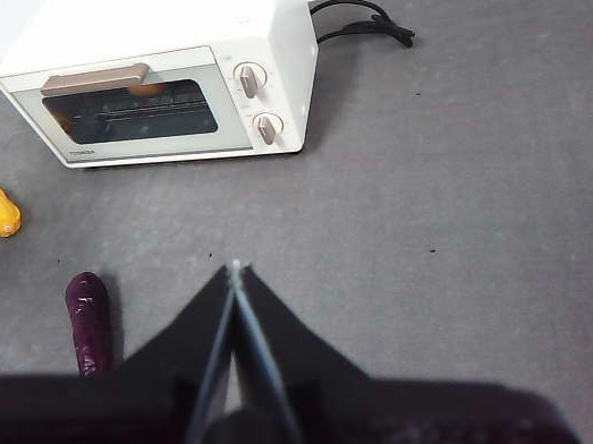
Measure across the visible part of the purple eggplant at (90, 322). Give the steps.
Physical size: about 4.1 cm
Opposite edges: (71, 326), (109, 319)
Apparent size = sqrt((109 - 71)^2 + (326 - 319)^2) = 39 px
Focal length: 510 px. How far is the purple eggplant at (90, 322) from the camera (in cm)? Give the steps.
Depth = focal length * physical size / apparent size = 510 * 4.1 / 39 = 53.6 cm
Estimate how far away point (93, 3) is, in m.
0.67
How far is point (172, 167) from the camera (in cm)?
72.6
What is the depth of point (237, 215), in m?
0.63
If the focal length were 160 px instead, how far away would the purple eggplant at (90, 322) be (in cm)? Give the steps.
Depth = focal length * physical size / apparent size = 160 * 4.1 / 39 = 16.8 cm
